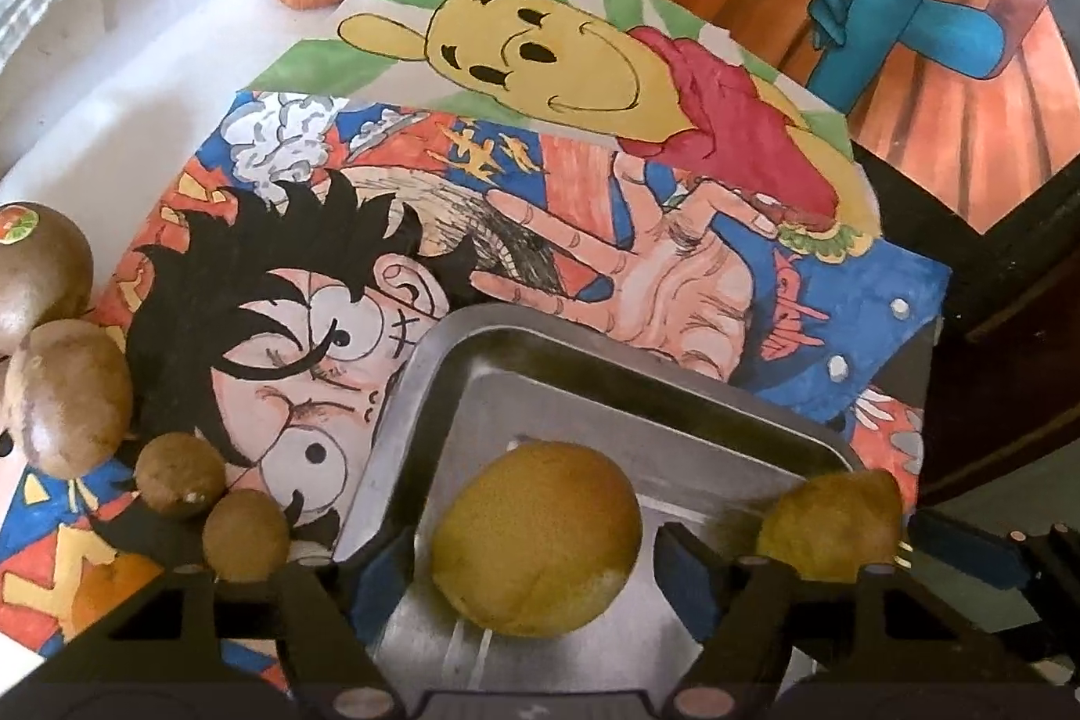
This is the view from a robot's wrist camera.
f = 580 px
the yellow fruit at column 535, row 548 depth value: 140 mm.
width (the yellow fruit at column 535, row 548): 50 mm.
